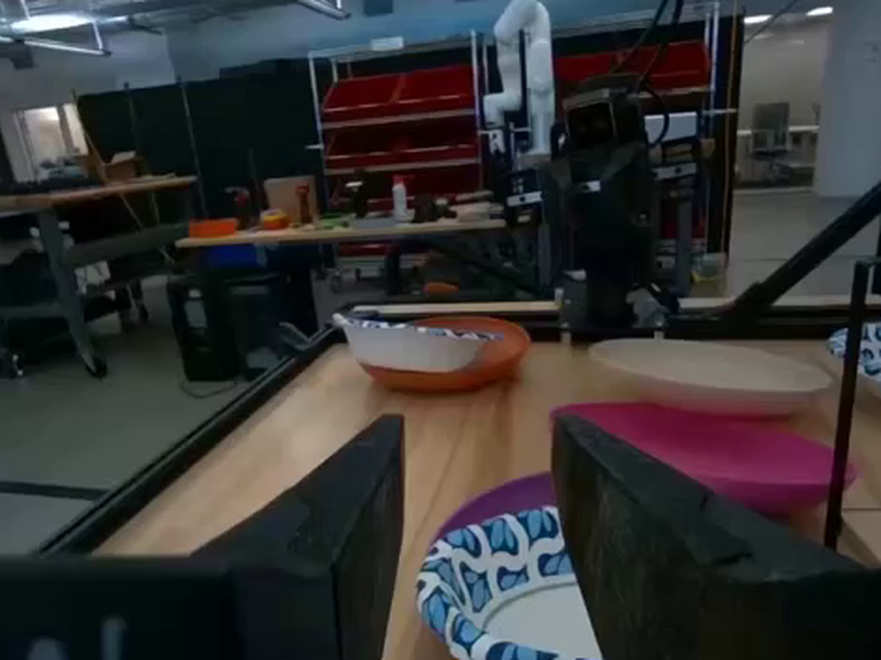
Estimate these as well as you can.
Q: I need to line up with the blue-rimmed plate at (501, 608). How far sideways? (in centimeters)
A: 2.4 centimetres right.
Q: How far must the end effector move forward until its tips are level with the blue-rimmed plate at (501, 608)? (in centimeters)
A: 15.1 centimetres.
